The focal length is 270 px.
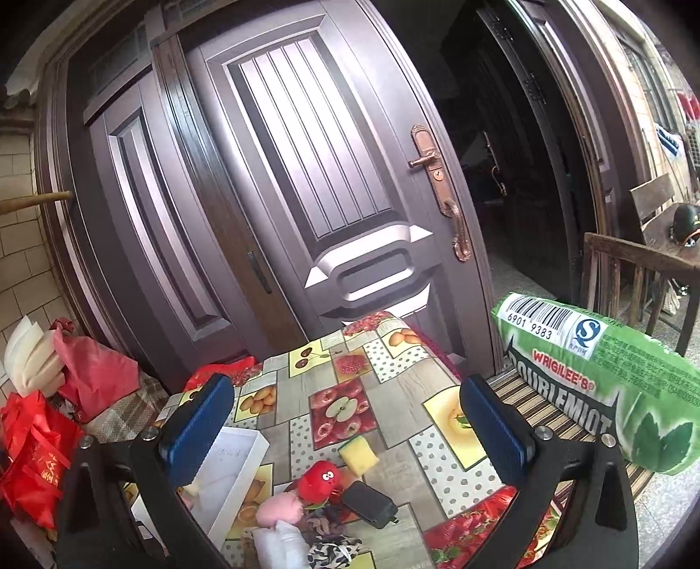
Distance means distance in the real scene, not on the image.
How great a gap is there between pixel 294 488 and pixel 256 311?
0.593 metres

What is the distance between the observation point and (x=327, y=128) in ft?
2.609

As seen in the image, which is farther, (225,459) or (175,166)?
(175,166)

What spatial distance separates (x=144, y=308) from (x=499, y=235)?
3.135 meters

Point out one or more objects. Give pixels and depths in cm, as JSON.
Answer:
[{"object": "red plush", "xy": [319, 479], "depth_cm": 29.2}, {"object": "door", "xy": [306, 174], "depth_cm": 84.4}]

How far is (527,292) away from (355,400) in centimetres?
183.0

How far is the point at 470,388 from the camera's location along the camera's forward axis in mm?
95

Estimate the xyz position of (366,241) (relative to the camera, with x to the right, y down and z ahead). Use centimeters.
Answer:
(6.9, -19.2, 93.7)

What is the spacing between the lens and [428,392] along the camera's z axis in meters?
0.434

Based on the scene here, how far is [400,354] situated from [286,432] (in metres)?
0.289

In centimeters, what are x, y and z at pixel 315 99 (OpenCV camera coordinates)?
(-11.0, -68.7, 75.3)

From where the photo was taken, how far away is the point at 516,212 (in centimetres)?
168.3

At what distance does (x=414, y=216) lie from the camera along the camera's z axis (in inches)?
36.44

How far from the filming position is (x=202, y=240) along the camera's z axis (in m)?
0.854

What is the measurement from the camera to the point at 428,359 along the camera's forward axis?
1.686 ft

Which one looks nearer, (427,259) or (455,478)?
(455,478)

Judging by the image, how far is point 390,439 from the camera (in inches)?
15.10

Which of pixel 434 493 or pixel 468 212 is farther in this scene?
pixel 468 212
